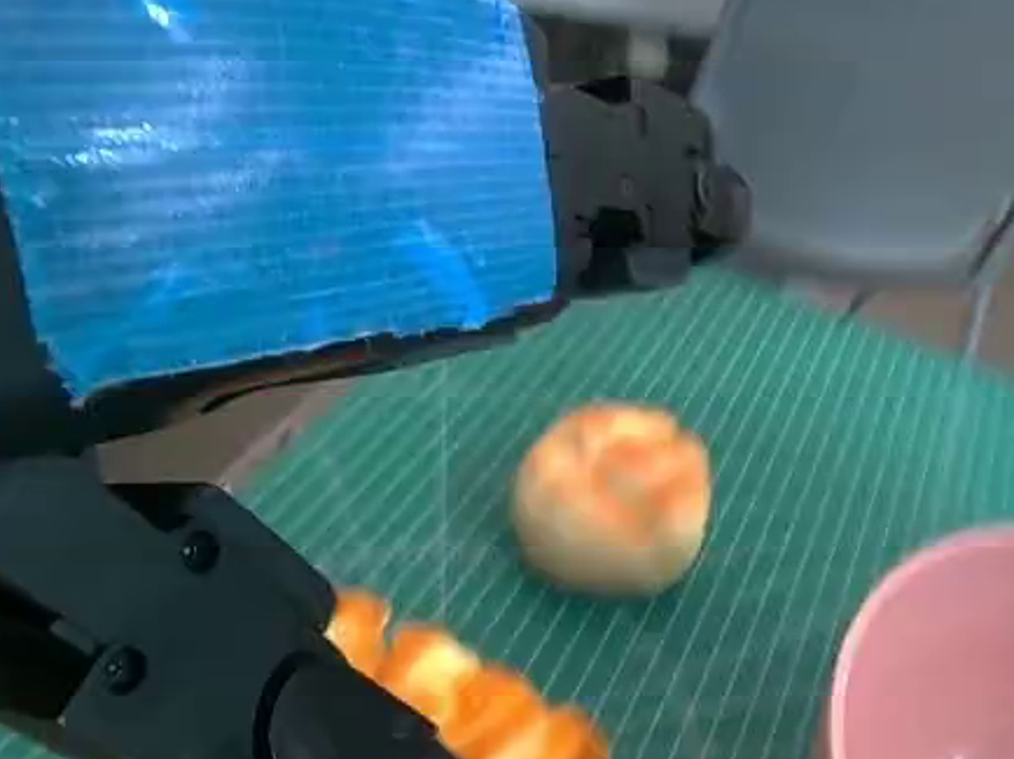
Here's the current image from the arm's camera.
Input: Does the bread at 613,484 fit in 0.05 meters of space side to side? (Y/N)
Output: N
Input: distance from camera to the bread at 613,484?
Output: Estimated at 0.332 meters.
